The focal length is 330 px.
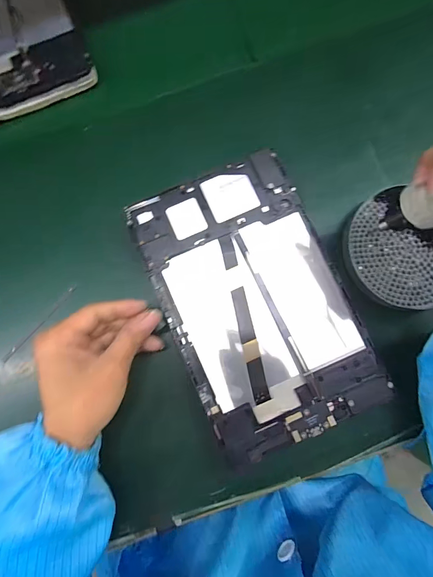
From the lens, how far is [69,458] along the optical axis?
0.219 m

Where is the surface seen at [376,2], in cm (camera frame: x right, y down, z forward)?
(17.0, -30.4, 35.3)

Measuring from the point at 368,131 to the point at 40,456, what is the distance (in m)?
0.394

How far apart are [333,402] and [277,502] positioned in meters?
0.161

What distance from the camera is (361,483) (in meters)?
0.358

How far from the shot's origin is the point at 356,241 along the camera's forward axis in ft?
1.035

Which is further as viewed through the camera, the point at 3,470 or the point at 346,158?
the point at 346,158

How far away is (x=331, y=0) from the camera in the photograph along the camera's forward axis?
36.1cm

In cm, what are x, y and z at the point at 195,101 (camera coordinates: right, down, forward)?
(-2.4, -20.8, 36.6)

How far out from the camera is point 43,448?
0.712ft

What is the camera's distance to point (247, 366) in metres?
0.281

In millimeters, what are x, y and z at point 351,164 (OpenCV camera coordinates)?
(133, -122, 329)

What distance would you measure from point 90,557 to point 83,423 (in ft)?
0.306

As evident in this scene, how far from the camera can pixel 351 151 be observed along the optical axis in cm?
33.3

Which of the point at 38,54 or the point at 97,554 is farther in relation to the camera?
the point at 38,54

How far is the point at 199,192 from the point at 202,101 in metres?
0.138

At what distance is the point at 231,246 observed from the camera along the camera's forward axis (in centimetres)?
29.5

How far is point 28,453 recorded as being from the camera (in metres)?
0.223

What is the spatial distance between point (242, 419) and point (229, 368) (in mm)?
42

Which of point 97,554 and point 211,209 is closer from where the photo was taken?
point 97,554

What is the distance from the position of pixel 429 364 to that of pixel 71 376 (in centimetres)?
25.9

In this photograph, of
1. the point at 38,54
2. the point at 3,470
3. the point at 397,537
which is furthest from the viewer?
the point at 38,54

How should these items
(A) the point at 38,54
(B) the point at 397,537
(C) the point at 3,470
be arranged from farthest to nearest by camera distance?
(A) the point at 38,54, (B) the point at 397,537, (C) the point at 3,470
